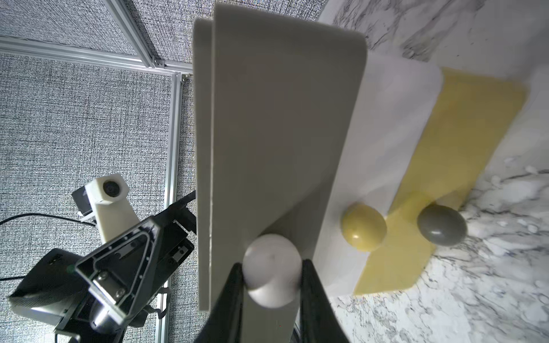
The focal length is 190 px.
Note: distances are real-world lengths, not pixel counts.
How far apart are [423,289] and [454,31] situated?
0.231m

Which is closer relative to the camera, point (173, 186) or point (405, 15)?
point (405, 15)

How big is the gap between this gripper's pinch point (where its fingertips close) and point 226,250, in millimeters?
25

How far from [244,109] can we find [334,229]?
116 millimetres

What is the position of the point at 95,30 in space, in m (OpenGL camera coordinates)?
(-0.490, 0.362, -0.545)

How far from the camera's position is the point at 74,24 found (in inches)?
20.96

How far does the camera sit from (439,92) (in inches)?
4.82

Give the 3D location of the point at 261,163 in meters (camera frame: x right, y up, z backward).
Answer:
(-0.003, 0.001, -0.086)

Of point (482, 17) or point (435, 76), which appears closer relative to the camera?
point (435, 76)

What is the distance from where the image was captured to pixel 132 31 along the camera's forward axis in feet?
1.737

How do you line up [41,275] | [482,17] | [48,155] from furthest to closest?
[48,155], [41,275], [482,17]

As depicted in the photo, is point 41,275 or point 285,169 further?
point 41,275

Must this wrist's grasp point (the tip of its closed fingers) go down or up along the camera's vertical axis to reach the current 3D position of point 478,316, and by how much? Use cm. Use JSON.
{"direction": "down", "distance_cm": 5.9}

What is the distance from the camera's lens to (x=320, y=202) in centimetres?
9.9

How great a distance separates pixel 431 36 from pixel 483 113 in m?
0.106

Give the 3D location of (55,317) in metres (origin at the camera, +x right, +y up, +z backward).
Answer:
(-0.235, -0.156, -0.213)

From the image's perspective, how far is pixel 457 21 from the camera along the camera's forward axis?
0.564ft

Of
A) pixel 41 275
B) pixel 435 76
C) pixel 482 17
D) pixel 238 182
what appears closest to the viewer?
pixel 238 182

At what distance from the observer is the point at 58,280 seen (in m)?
0.213

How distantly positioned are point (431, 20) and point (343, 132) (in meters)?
0.210

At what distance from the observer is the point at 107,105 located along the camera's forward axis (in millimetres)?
651

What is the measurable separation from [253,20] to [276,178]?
0.190 feet

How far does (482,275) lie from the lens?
0.149 metres

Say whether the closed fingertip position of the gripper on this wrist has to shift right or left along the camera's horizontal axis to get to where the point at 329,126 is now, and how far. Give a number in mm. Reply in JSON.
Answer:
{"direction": "right", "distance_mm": 27}

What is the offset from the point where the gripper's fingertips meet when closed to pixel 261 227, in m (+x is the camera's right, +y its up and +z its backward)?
(-0.004, 0.022, -0.003)

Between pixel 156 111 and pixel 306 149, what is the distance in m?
0.739

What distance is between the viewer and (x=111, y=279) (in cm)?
16.5
